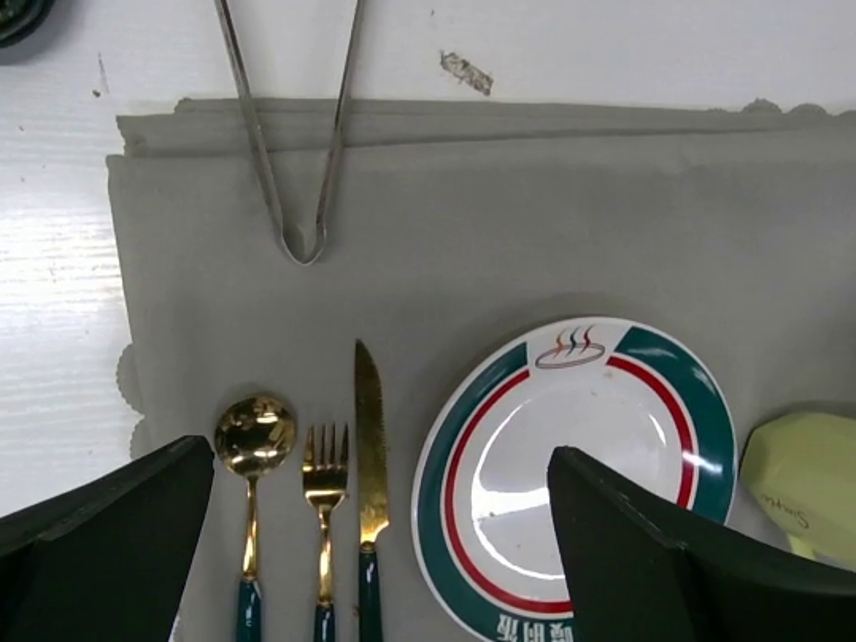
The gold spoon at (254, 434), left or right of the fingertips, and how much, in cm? Left by 6.9 cm.
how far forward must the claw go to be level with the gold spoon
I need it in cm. 9.8 cm.
